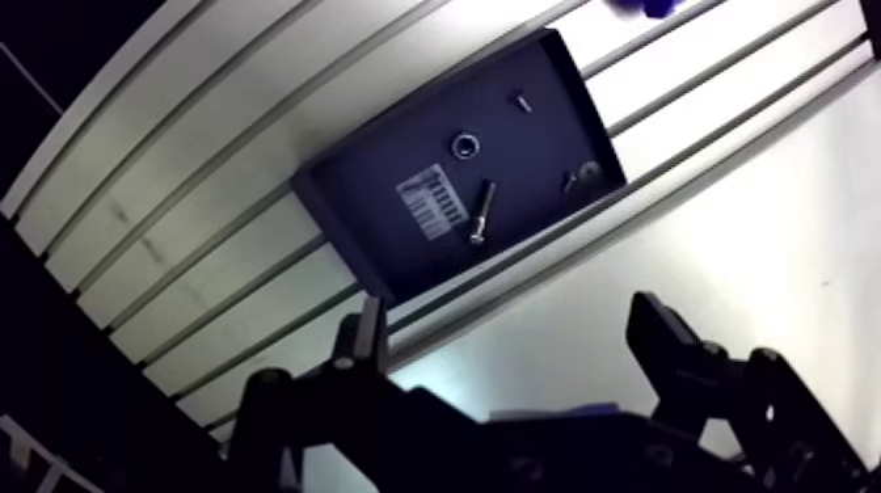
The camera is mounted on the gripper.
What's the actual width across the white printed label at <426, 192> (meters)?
0.037 meters
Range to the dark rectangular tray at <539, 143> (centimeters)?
35.3 centimeters
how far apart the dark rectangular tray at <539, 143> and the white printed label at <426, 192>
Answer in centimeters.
9.0 centimeters
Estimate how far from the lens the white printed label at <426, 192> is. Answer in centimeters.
36.9 centimeters
